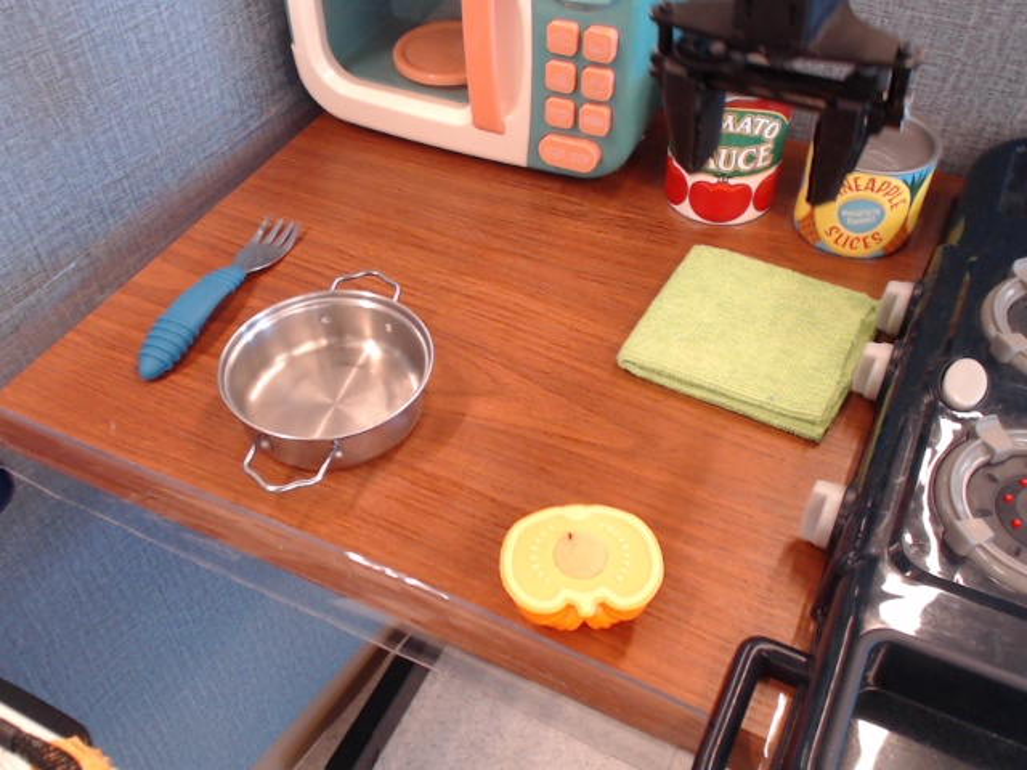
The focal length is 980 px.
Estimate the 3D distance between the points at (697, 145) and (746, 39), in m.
0.056
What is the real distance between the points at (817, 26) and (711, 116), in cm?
6.3
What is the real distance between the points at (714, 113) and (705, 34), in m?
0.047
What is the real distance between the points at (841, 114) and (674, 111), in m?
0.070
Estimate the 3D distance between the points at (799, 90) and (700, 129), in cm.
4.8
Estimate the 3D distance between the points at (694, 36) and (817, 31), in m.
0.051
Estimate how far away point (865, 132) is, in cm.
35.6
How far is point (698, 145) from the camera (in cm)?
40.9
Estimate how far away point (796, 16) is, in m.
0.342
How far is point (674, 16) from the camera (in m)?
0.380
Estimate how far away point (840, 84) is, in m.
0.364
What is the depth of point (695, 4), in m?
0.384
